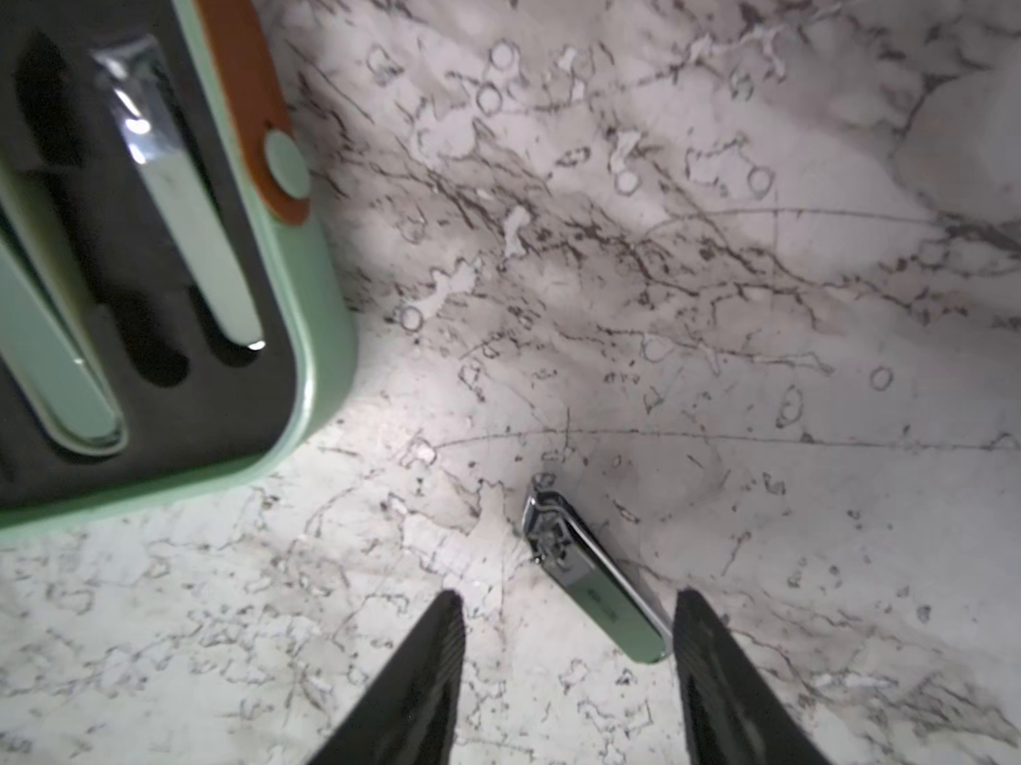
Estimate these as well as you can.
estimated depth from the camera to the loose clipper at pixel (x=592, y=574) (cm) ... 11
